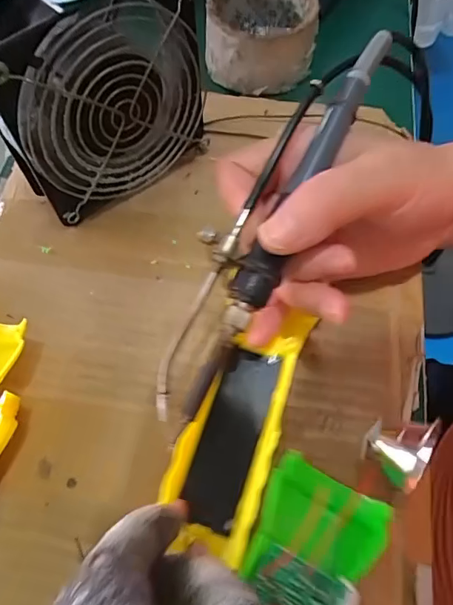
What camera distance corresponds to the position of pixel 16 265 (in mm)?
292

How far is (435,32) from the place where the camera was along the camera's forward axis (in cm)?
125.5

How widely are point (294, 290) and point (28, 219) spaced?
0.196 meters

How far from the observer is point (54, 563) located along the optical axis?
0.211 meters

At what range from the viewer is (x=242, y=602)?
5.99 inches

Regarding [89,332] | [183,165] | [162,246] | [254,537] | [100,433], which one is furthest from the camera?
[183,165]

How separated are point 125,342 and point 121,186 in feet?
0.351

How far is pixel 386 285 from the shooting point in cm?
28.2

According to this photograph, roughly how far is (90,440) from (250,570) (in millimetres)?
103

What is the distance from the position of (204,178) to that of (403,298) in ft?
0.500

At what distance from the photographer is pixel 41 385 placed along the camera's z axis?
0.825ft

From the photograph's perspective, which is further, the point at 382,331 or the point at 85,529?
the point at 382,331

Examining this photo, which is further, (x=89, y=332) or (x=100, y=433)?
(x=89, y=332)

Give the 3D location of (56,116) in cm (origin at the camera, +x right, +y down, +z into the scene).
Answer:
(-8.9, -9.7, 23.7)

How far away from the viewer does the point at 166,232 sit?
0.301 m

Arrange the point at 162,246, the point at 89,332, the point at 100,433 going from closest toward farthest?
1. the point at 100,433
2. the point at 89,332
3. the point at 162,246

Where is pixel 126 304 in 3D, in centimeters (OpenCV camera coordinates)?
(-6.0, 0.1, 27.5)

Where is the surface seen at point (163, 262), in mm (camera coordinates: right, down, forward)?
(-40, -26, 290)

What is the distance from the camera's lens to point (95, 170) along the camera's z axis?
27.8cm

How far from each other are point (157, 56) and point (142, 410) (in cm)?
19.3

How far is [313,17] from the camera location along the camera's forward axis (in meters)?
0.345

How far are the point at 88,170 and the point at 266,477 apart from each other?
7.85 inches
